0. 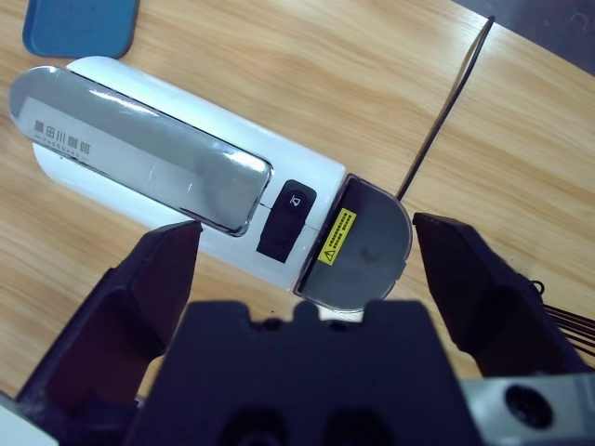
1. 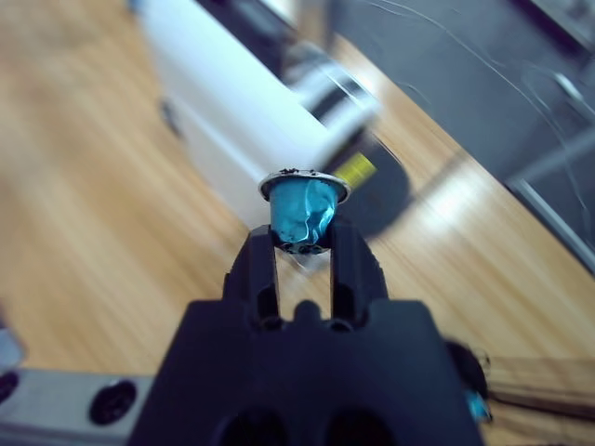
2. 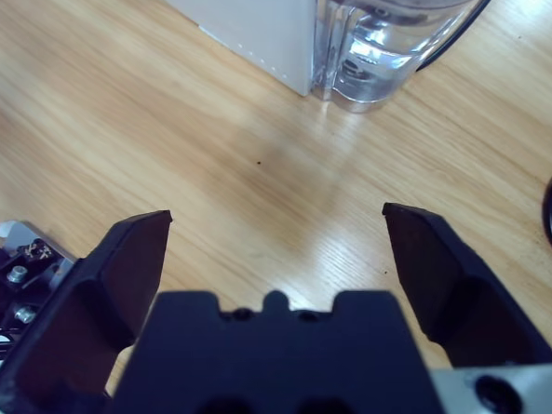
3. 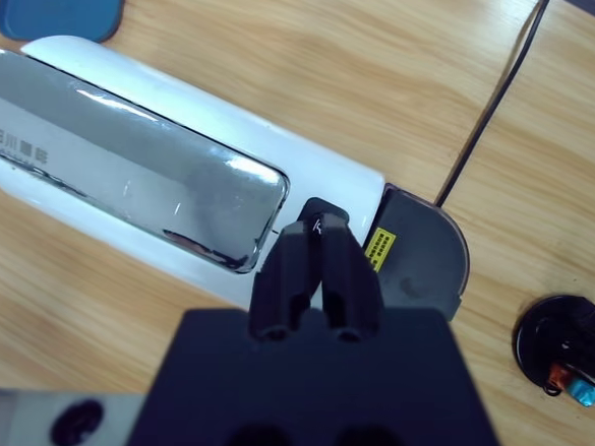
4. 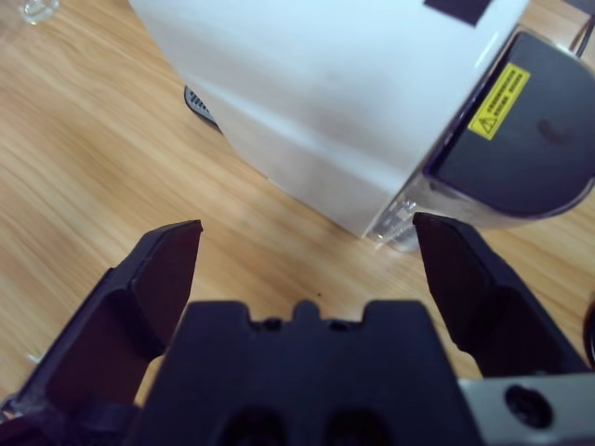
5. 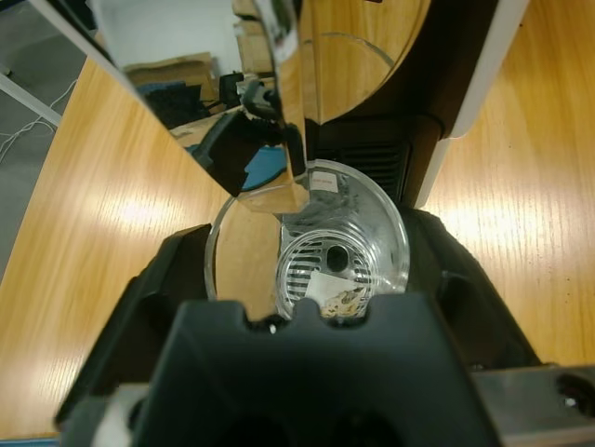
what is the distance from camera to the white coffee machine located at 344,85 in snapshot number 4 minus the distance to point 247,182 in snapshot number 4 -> Roughly -19.5 centimeters.
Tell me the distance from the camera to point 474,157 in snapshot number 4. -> Roughly 13.0 centimeters.
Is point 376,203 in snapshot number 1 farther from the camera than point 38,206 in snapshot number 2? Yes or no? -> No.
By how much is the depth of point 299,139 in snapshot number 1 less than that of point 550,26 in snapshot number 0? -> 88.9 centimeters.
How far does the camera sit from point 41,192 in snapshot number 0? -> Roughly 38.7 centimeters.
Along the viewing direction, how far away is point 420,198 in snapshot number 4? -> Roughly 15.4 centimeters.
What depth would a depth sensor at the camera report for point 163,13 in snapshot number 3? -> Roughly 37.0 centimeters.
